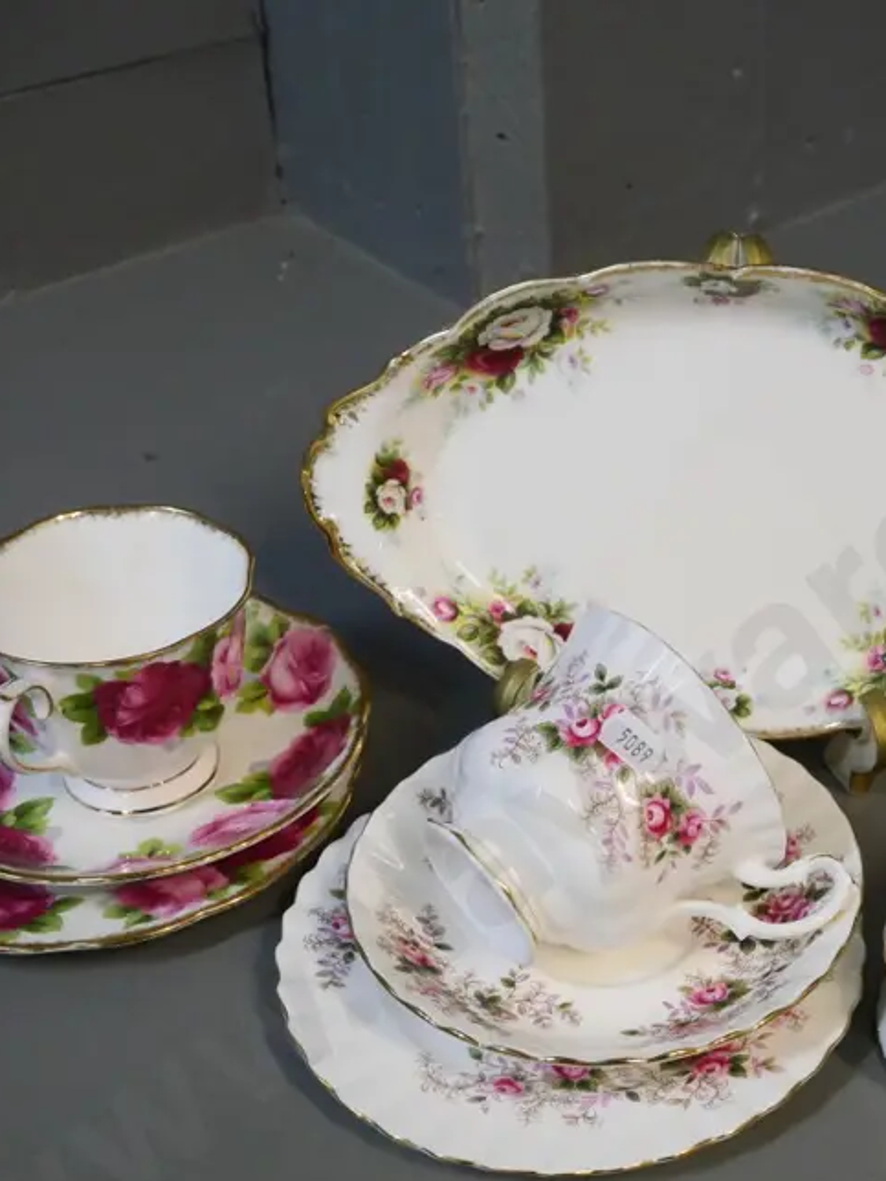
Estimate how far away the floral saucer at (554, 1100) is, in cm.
50.9
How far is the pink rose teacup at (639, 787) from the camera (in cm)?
48.2
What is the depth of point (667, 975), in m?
0.499
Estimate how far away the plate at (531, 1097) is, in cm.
50.9
